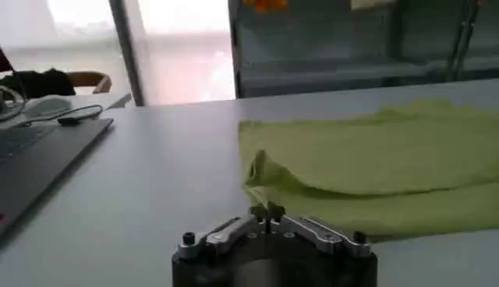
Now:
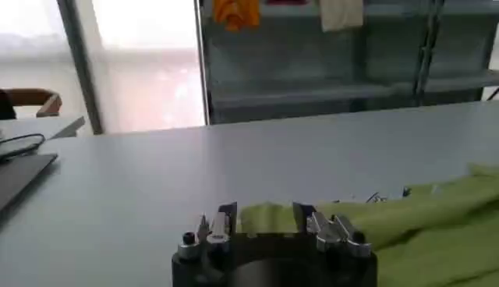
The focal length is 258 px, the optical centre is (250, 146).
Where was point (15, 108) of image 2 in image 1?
[74, 88]
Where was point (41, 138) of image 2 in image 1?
[100, 108]
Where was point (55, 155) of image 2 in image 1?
[112, 119]
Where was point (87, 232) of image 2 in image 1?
[137, 168]
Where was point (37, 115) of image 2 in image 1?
[93, 93]
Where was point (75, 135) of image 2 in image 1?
[124, 107]
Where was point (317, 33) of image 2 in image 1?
[347, 13]
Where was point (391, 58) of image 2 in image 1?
[430, 35]
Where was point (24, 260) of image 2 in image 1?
[98, 181]
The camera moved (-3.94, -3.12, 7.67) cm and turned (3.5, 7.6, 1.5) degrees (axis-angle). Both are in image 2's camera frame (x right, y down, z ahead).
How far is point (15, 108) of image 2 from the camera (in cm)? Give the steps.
Same point in image 1: (74, 88)
Lens distortion: small
Without the rotation = (74, 88) rotated by (-3.5, -7.6, -1.5) degrees = (20, 105)
Disparity in x = 20 - 15 = 5 px, too small to triangulate
Depth by eye ≈ 141.0 cm
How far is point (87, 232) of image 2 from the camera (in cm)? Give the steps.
Same point in image 1: (137, 168)
Lens distortion: small
Without the rotation = (137, 168) rotated by (-3.5, -7.6, -1.5) degrees = (93, 190)
Disparity in y = 190 - 232 = -42 px
Pixels from centre = 190 - 146 = 44 px
Depth = (focal length * move down - pixels from centre * move ahead) / disparity = (258 * (-3.12) - 44 * 7.67) / (-42) = (-804.96 - 337.48) / (-42) = -1142.44 / (-42) = 27.2 cm
